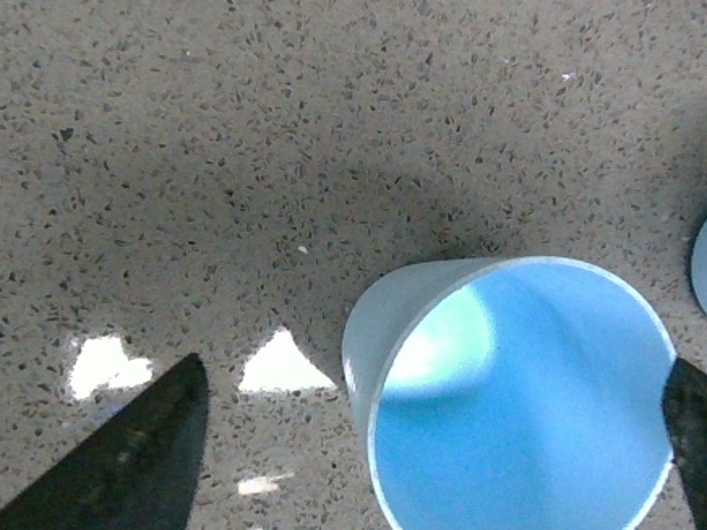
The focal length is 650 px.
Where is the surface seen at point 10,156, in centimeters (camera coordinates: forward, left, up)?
(19.4, 10.2, 3.2)

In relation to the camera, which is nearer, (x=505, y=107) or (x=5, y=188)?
(x=5, y=188)

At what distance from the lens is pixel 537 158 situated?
233 millimetres

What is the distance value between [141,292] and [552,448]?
0.433ft

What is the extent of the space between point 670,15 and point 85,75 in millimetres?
211

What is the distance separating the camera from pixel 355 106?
0.218 meters

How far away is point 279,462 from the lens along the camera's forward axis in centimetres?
22.0

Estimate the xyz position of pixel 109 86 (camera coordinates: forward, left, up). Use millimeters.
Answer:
(199, 75, 55)

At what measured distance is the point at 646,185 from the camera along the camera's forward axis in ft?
0.798

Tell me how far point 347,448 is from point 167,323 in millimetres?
75

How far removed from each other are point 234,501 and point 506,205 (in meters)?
0.139

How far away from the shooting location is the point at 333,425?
22.4 centimetres

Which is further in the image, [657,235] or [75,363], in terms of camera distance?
[657,235]

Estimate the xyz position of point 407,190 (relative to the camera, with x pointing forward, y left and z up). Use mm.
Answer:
(223, -19, 26)

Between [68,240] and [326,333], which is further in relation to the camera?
[326,333]

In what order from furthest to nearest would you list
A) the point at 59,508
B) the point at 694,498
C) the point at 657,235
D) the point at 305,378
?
the point at 657,235 → the point at 305,378 → the point at 694,498 → the point at 59,508

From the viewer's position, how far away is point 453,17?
223 mm

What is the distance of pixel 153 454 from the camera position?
0.080 meters

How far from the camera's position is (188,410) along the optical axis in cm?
9.1

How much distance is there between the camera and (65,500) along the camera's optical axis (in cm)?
7.0

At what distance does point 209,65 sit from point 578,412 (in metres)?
0.152

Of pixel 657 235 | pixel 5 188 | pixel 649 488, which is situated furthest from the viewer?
pixel 657 235

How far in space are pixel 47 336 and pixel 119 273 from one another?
0.029 meters
